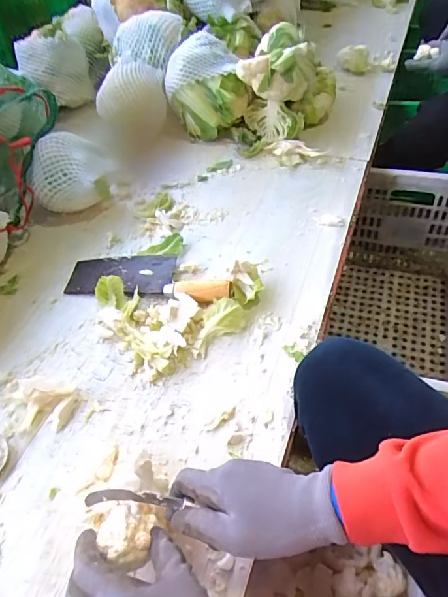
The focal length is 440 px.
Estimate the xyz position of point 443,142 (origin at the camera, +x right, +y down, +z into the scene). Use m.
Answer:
(0.511, -0.362, 1.028)

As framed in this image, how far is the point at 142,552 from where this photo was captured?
1.217 feet

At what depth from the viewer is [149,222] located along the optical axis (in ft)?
2.586

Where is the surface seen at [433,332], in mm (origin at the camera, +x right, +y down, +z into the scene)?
(470, 76, 992)

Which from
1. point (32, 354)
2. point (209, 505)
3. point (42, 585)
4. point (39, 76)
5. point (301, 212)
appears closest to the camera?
point (209, 505)

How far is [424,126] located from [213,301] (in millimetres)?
700

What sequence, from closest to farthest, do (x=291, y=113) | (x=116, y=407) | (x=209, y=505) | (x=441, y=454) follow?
(x=441, y=454) < (x=209, y=505) < (x=116, y=407) < (x=291, y=113)

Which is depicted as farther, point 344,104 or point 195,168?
point 344,104

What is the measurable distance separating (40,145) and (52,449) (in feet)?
1.703

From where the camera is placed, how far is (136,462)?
431mm

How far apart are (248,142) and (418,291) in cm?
54.2

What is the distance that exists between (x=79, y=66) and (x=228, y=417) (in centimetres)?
97.1

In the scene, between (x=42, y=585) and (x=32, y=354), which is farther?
(x=32, y=354)

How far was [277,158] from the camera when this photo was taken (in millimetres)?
898

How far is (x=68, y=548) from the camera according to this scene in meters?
0.456

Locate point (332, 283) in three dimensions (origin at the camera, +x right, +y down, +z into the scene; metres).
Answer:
(0.166, -0.023, 0.676)

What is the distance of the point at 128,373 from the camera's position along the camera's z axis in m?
0.591

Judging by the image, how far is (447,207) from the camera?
95.2 centimetres

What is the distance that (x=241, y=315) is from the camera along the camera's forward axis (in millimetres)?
642

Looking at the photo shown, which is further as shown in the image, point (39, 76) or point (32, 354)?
point (39, 76)

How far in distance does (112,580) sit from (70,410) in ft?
0.866

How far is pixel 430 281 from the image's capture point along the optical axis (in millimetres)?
1084

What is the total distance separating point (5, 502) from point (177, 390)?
0.226 m
